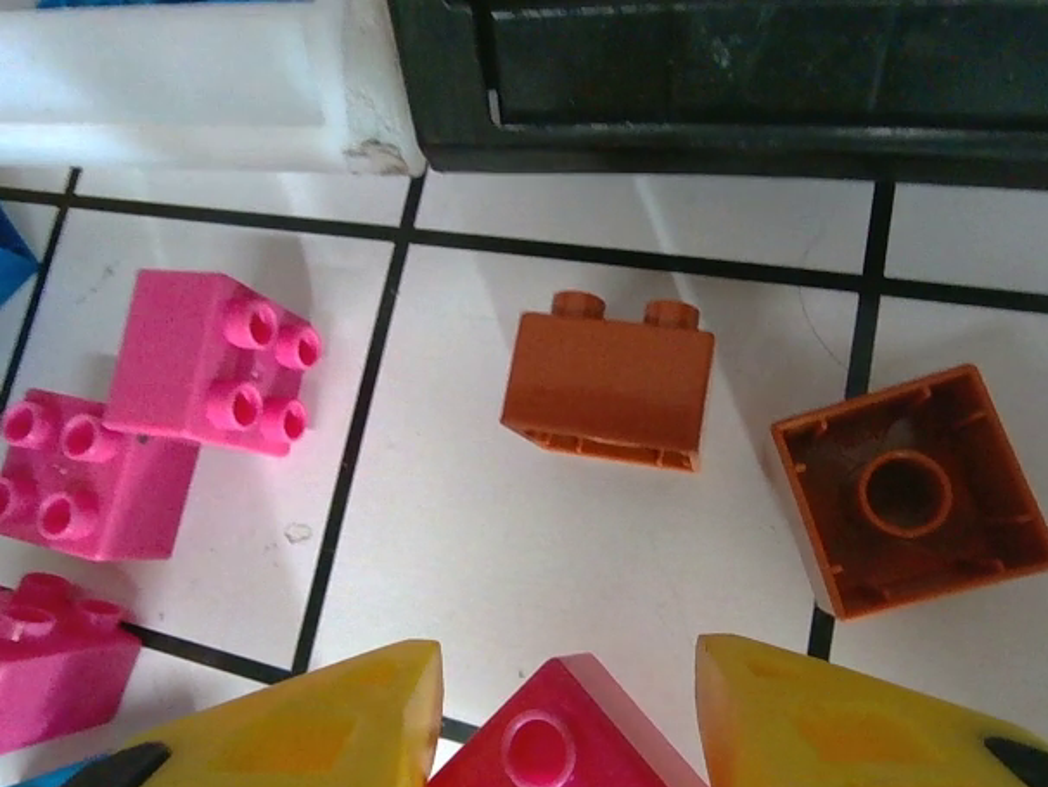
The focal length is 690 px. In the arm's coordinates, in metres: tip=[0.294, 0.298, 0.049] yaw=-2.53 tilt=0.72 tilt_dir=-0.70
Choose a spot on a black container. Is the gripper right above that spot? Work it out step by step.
Black container: pixel (690, 106)
Spot straight below the gripper: (611, 648)
Gap right in the picture ≈ 0.022 m
Gap up in the picture ≈ 0.085 m
Picture right, in the arm's axes = (cos(yaw), sin(yaw)) = (cos(-2.53), sin(-2.53)) = (-0.819, -0.574)
Picture up, in the arm's axes = (-sin(yaw), cos(yaw)) = (0.574, -0.819)
Move = gap right * picture right + gap up * picture up = 0.022 * (-0.819, -0.574) + 0.085 * (0.574, -0.819) = (0.031, -0.082) m
Target = tip + move = (0.294, 0.298) + (0.031, -0.082) = (0.325, 0.216) m
Length of the move = sqrt(0.031^2 + (-0.082)^2) = 0.088 m
Lined up (within 0.02 m)? 0.088 >= 0.02, so no
